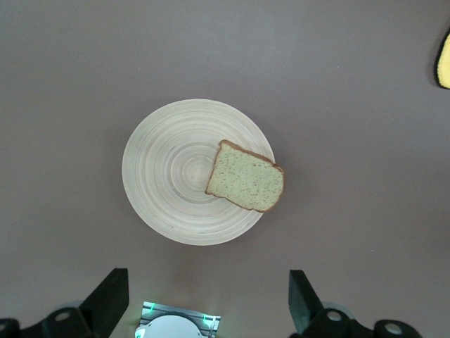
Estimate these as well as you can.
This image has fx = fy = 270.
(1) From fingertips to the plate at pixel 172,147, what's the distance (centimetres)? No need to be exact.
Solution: Approximately 40 cm
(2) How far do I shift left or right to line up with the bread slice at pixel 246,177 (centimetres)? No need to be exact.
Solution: Right by 5 cm
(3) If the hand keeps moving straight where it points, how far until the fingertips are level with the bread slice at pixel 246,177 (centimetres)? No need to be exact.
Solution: Approximately 36 cm
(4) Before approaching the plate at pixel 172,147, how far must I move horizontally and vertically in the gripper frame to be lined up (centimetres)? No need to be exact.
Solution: Left by 10 cm and up by 8 cm
